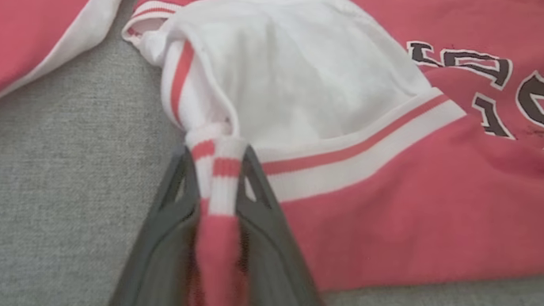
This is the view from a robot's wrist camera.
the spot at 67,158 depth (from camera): 133 millimetres.
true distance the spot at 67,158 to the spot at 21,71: 37 millimetres.
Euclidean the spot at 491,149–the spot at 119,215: 161 millimetres.
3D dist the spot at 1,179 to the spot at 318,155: 109 millimetres.
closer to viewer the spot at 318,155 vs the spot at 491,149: The spot at 318,155.
